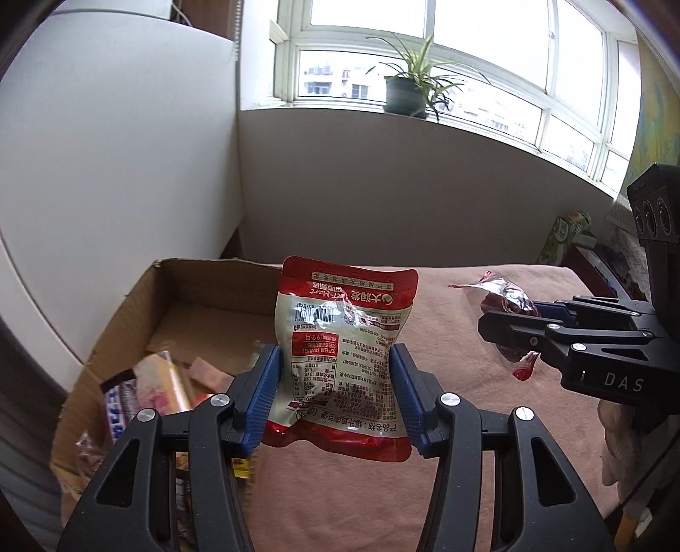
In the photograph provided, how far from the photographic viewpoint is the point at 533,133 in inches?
44.82

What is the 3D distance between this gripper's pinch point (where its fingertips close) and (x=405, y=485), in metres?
0.143

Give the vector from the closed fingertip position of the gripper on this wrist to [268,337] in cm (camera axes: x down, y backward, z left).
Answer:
(2.1, -12.5, 6.7)

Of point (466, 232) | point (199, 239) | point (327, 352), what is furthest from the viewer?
point (466, 232)

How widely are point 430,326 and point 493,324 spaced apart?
0.513 feet

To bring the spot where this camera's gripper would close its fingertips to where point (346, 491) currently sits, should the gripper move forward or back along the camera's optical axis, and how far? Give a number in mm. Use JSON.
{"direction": "forward", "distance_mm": 24}

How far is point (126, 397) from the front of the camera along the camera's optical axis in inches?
4.94

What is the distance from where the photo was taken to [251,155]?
2.042 ft

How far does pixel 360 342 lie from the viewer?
118 millimetres

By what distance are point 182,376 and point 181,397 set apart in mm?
70

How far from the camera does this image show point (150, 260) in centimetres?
31.5

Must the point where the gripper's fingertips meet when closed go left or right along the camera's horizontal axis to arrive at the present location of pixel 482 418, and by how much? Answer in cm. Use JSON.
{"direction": "right", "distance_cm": 4.9}

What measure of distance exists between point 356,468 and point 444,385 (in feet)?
0.379

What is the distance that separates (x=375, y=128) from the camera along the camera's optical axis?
22.94 inches

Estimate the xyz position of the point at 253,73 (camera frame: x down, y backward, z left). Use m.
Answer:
(-0.610, -0.553, 0.239)

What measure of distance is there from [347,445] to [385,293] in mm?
78

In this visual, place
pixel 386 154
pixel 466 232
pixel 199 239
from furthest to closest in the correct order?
pixel 466 232 > pixel 386 154 > pixel 199 239

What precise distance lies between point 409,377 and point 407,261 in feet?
2.596

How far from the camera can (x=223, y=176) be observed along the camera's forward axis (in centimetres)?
54.9

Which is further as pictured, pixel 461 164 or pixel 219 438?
pixel 461 164

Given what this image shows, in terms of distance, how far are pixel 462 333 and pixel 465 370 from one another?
0.050 metres

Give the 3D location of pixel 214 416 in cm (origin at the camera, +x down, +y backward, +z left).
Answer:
(4.2, -6.7, 3.7)

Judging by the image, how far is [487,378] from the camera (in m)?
0.231

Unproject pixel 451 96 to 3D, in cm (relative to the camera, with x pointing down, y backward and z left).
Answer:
(-104.1, -108.1, -65.1)

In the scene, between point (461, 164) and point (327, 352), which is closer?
point (327, 352)

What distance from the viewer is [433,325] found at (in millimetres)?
284

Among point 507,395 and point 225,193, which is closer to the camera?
point 507,395
